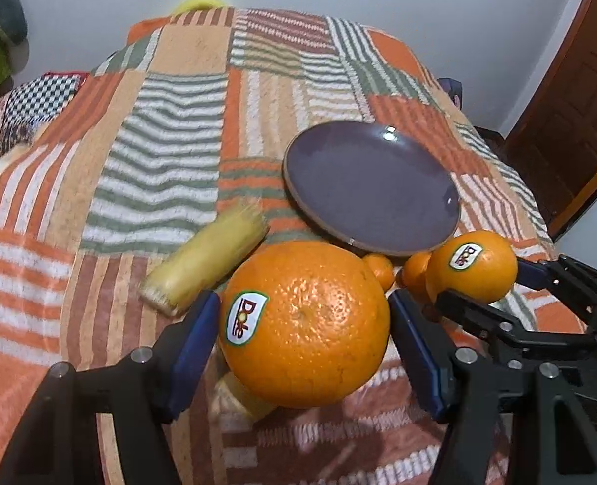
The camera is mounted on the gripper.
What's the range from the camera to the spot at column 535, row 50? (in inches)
48.4
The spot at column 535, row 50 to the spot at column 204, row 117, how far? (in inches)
85.5
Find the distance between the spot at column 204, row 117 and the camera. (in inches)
13.4
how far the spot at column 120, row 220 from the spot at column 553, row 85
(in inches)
91.3
